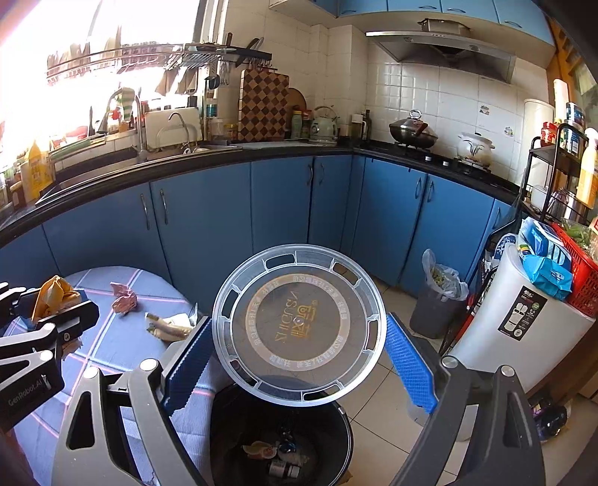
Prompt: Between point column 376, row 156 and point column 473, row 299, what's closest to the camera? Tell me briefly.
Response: Point column 473, row 299 is closer.

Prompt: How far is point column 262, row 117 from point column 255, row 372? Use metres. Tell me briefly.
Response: Around 1.314 meters.

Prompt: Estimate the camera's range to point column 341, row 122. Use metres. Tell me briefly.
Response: Approximately 1.443 meters.

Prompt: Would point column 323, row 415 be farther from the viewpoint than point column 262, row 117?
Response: no

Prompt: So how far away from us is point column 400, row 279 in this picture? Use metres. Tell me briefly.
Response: I'd say 1.291 meters.

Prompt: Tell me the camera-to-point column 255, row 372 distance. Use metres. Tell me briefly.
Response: Close to 0.103 meters.

